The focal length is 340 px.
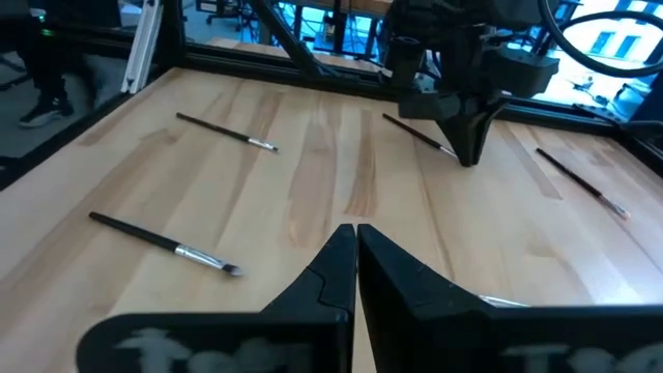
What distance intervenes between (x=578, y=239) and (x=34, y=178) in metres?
0.507

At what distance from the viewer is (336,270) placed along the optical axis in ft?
0.241

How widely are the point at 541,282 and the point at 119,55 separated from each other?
626 millimetres

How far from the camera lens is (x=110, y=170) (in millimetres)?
315

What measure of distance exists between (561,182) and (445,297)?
1.441 feet

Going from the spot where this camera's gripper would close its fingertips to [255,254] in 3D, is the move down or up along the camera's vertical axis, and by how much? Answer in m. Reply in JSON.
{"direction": "down", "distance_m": 0.036}

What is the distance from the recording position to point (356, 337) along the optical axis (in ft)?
0.722

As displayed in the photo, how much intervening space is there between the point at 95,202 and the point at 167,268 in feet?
0.327

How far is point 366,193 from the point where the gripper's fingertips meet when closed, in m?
0.235

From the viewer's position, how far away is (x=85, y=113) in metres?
0.385

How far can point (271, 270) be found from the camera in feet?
0.828

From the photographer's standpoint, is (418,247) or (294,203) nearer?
(418,247)

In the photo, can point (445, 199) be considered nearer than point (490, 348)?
No

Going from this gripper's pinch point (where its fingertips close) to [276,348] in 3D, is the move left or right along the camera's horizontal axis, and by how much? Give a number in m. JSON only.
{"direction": "left", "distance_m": 0.016}

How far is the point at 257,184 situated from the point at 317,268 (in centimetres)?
26.4

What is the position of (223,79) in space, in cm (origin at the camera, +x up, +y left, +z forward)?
(16.1, 16.3, 51.7)

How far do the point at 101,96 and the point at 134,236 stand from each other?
260mm

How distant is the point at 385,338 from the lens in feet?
0.248

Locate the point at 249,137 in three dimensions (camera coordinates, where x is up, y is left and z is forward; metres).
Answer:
(0.054, 0.093, 0.390)

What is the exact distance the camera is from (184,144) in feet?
1.201

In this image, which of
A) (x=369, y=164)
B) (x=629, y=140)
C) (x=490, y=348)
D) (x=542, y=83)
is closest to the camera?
(x=490, y=348)

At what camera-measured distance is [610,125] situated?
21.18 inches

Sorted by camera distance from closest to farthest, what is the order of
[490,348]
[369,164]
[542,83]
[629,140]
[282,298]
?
[490,348] < [282,298] < [542,83] < [369,164] < [629,140]

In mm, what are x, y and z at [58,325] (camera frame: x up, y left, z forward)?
(-84, 161, 199)

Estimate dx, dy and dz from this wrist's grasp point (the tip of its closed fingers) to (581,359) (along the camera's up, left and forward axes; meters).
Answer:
(0.000, -0.017, -0.073)

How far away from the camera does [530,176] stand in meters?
0.414

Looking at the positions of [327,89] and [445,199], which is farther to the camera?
[327,89]
